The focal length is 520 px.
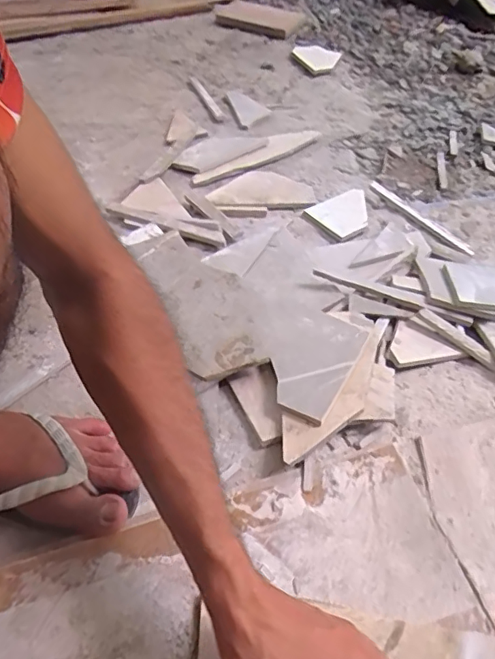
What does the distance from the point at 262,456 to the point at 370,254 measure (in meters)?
0.33

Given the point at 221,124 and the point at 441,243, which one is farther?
the point at 221,124

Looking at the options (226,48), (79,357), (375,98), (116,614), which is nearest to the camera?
(79,357)

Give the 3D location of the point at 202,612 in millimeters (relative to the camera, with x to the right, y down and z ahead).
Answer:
(-37, 230, 422)

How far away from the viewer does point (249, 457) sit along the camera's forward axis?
523 millimetres

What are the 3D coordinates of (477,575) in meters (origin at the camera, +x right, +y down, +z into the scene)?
(0.198, 0.212, 0.449)

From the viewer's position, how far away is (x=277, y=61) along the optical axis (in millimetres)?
1140

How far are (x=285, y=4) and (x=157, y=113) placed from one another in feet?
1.88

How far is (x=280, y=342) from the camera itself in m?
0.57

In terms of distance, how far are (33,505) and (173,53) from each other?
1.08 meters

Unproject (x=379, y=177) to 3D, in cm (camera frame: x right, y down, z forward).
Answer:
(22.6, -26.0, 89.3)

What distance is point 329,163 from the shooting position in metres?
0.90

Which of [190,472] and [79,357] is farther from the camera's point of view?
[79,357]

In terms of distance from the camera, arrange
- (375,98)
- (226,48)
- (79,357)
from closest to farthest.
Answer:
1. (79,357)
2. (375,98)
3. (226,48)

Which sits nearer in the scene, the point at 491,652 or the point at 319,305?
the point at 491,652

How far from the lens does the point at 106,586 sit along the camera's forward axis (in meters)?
0.44

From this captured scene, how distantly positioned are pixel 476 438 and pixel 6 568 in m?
0.46

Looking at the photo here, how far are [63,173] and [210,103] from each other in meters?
0.80

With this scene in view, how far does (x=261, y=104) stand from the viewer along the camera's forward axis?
1.02 m

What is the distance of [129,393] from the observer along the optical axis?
1.152 ft

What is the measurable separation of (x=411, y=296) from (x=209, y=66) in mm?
789

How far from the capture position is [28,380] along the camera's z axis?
1.930 ft

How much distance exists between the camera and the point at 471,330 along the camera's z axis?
63.6 centimetres
